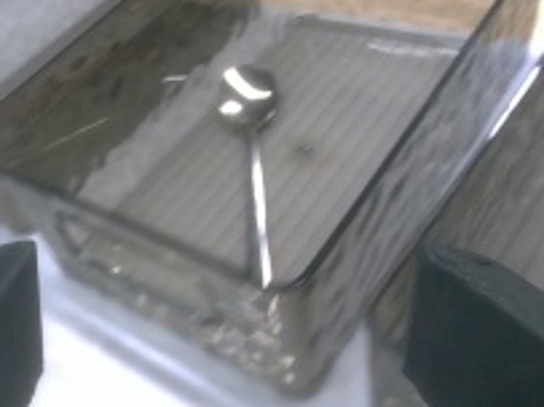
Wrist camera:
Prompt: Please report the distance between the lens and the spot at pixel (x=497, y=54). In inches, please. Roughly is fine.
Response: Approximately 12 in.

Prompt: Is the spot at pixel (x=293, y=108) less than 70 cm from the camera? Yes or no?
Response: Yes.

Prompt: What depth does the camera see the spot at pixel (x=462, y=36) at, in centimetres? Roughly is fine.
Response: 39 cm from the camera.

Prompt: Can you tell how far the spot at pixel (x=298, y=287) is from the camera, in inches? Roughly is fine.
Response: The depth is 7 in.

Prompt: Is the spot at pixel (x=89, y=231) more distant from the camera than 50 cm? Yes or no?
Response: No.

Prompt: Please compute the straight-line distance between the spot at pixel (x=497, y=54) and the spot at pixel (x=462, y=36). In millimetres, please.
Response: That's roughly 95 mm.

